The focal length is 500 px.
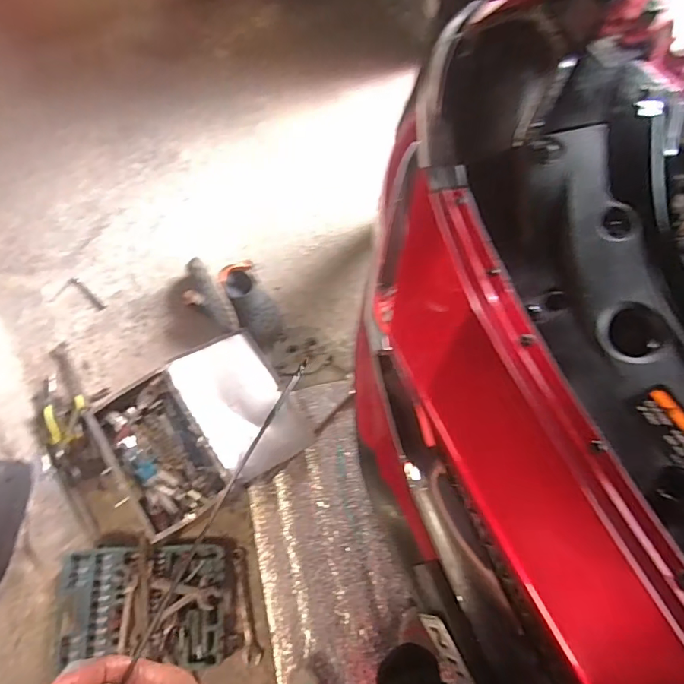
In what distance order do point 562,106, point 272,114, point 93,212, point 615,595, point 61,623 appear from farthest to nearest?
point 272,114 > point 93,212 > point 61,623 > point 562,106 > point 615,595

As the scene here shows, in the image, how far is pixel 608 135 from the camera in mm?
554

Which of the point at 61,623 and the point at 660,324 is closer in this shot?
the point at 660,324

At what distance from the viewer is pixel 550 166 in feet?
1.815

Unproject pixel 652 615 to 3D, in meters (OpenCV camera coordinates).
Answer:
(0.214, 0.190, 0.348)

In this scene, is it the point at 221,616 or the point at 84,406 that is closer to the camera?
the point at 221,616

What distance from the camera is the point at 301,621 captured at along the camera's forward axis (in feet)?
3.845

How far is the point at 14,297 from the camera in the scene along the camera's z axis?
4.967 feet

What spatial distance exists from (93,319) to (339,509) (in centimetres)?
93.4

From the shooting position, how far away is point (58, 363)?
1434mm

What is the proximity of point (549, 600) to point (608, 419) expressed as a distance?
0.601 feet

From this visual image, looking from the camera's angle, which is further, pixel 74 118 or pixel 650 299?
pixel 74 118

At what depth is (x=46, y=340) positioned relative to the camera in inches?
58.09

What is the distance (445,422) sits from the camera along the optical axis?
0.443 metres

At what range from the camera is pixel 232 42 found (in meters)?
1.942

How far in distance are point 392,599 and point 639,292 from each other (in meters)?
0.962

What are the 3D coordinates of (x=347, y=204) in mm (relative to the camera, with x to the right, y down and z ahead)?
(13, -422, 1603)

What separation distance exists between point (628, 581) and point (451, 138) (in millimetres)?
493

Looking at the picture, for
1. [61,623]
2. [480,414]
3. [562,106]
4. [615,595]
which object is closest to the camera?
[615,595]

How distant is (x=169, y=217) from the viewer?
1.650 meters

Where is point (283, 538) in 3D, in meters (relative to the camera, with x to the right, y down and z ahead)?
(-0.151, 0.509, 1.251)

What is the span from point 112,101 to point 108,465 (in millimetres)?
1372

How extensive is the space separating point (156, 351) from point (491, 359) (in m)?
1.206
